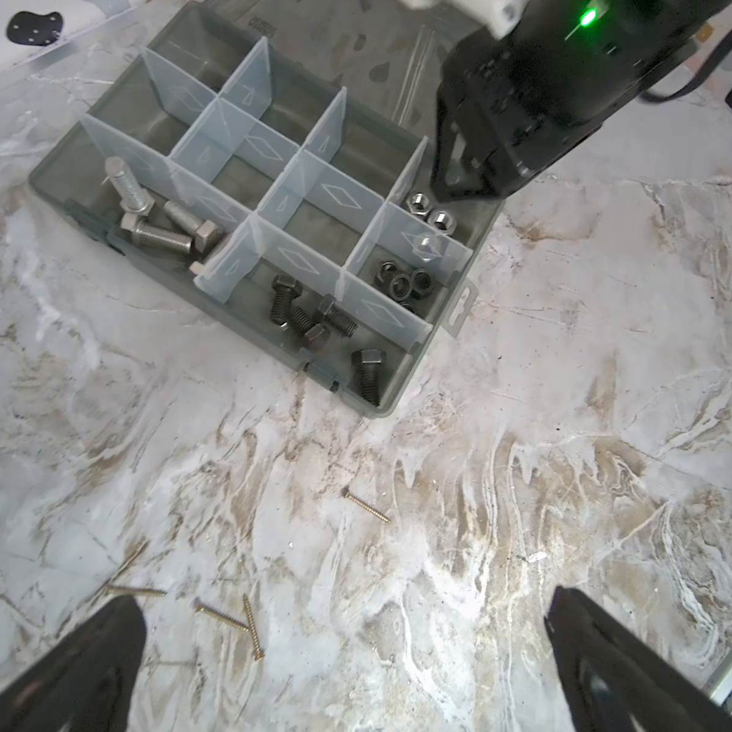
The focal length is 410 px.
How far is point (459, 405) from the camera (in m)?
0.332
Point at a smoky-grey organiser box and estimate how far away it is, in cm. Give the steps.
Position in the image: (236, 135)
Endpoints: (206, 311), (347, 93)
Apparent size = sqrt((347 - 206)^2 + (311 - 93)^2) = 260 px
Real size: about 19.3 cm
Distance from the camera = focal length * real size / apparent size = 410 * 19.3 / 260 = 30.4 cm
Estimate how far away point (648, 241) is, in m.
0.381
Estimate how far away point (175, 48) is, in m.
0.341
